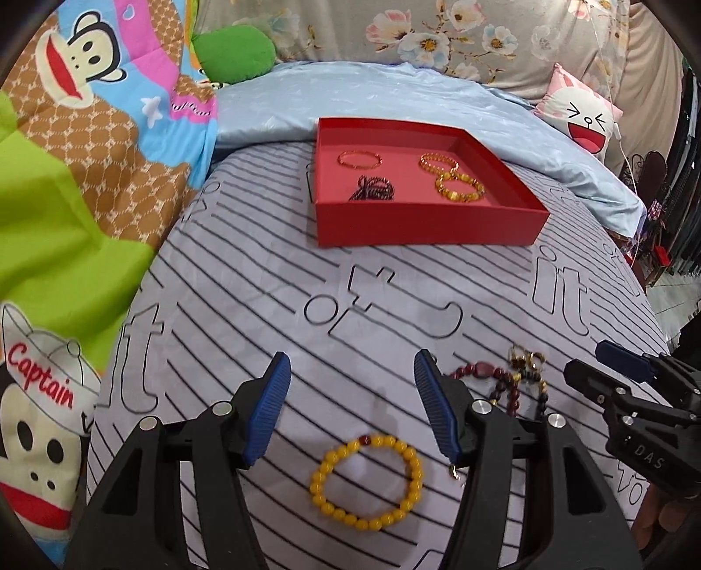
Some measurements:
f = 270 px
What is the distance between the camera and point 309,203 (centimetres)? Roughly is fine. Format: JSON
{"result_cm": 28}
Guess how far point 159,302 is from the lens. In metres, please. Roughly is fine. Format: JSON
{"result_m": 0.19}
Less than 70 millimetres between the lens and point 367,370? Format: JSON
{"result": false}
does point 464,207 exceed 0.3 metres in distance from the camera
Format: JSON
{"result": false}
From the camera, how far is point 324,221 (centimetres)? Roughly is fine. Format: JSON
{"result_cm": 21}
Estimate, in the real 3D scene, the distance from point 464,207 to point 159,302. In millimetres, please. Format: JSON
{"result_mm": 278}
